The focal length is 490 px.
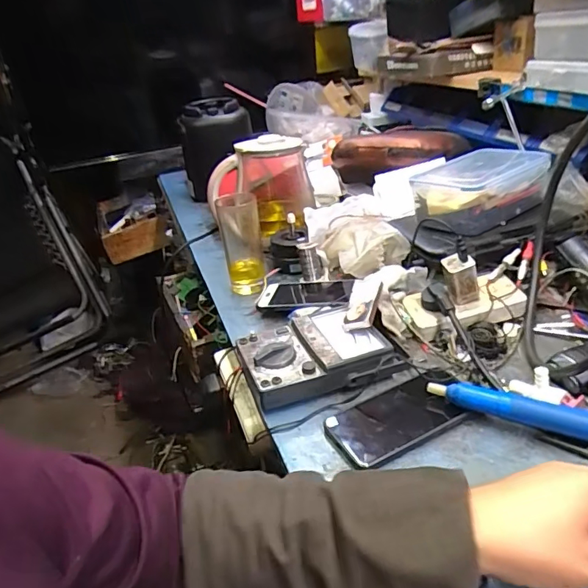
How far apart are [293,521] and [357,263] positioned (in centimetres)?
45.4

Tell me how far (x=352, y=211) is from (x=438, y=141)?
0.769 ft

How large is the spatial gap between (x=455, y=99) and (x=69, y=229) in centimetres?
143.9

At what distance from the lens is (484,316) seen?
0.63 metres

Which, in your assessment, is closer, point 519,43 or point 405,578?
point 405,578

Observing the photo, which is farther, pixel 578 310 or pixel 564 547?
pixel 578 310

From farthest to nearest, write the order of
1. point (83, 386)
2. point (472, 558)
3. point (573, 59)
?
point (83, 386) → point (573, 59) → point (472, 558)

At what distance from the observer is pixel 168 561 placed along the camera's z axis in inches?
13.36

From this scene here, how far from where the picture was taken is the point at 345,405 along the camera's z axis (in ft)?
1.80

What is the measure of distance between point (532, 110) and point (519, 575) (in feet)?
2.44

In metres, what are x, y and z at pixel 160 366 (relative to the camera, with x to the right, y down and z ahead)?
(-0.460, 0.252, 1.675)

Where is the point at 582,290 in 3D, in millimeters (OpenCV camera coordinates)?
(379, -4, 637)

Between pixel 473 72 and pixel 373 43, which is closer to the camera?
pixel 473 72

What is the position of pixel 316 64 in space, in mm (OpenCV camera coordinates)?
(75, -749, 1582)

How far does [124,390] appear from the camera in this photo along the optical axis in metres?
1.79

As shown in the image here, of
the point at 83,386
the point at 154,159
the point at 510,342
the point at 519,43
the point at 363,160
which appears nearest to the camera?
the point at 510,342

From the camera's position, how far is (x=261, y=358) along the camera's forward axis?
56.4 centimetres

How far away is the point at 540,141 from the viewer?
2.793 ft

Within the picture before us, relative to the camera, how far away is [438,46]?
937mm

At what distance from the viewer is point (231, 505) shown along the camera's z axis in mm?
348

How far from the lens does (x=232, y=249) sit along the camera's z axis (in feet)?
3.06

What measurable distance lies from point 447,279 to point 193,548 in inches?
17.58

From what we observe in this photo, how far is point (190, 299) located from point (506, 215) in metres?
0.63
